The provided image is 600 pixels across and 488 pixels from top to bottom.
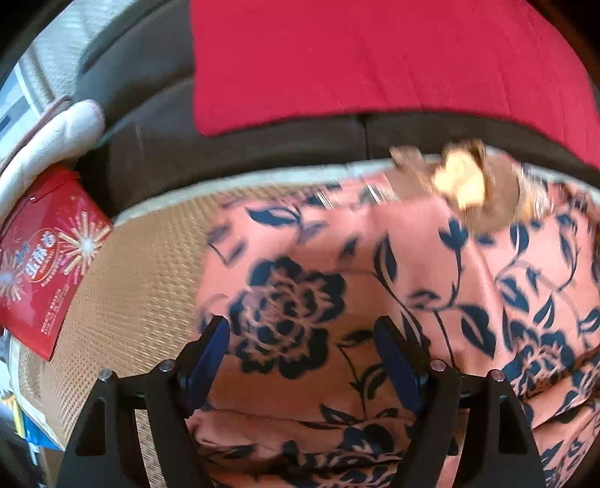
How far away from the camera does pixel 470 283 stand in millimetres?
131

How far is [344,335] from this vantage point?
0.145 meters

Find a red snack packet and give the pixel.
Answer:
[45, 259]

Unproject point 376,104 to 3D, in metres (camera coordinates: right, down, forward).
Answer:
(0.092, -0.183, 0.219)

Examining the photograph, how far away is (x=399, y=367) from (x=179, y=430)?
8.2 cm

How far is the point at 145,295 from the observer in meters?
0.220

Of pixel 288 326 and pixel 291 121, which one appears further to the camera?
pixel 291 121

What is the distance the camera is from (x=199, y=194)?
11.95 inches

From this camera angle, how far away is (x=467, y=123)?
0.204 meters

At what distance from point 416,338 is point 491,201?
0.599 feet

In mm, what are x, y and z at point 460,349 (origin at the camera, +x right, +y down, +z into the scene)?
(102, 58, 111)

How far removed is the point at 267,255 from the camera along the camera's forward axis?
19.8 cm

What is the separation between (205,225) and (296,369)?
0.198 meters

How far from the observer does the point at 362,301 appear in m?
0.155

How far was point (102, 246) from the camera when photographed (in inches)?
12.28

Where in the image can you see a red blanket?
[375,56]

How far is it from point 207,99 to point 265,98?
0.273 feet

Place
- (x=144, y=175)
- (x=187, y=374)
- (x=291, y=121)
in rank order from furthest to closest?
(x=144, y=175), (x=291, y=121), (x=187, y=374)

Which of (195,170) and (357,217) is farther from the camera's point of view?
(195,170)

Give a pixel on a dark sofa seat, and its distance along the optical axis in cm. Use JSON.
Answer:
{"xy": [244, 150], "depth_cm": 27.1}
